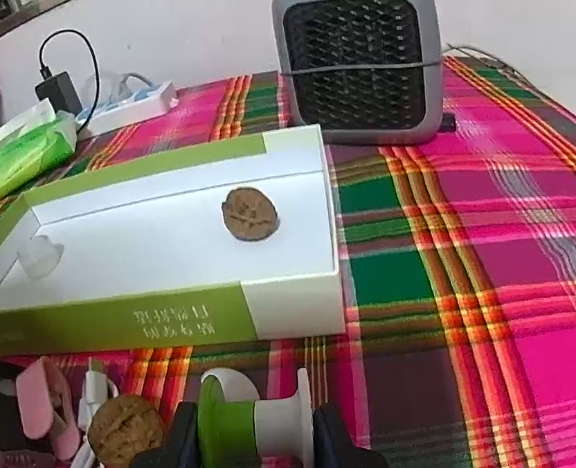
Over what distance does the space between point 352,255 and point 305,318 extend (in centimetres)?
6.0

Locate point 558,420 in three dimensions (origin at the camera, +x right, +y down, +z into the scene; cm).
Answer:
(10.4, 6.4, 12.6)

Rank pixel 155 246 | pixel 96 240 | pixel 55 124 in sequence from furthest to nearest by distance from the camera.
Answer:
pixel 55 124, pixel 96 240, pixel 155 246

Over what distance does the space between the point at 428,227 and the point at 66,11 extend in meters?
0.629

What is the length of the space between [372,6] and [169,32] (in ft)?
1.364

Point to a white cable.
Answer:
(93,390)

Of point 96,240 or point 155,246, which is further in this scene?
point 96,240

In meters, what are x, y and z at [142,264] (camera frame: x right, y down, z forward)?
(-0.086, 0.016, 0.244)

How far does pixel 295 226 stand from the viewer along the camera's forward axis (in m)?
0.245

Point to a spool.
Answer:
(256,429)

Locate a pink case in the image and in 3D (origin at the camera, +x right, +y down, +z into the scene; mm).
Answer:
(42,405), at (-101, 67, 143)

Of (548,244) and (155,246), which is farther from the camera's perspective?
(155,246)

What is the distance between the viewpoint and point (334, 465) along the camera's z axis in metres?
0.085

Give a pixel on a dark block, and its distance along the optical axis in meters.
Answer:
[4, 402], 0.145 meters

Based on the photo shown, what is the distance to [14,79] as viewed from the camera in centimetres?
60.4

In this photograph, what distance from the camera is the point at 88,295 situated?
0.229m

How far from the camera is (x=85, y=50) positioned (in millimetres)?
582

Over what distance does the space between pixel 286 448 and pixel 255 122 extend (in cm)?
34.5

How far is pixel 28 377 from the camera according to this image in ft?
0.518

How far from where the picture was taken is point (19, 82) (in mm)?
607

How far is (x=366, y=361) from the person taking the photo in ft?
0.542
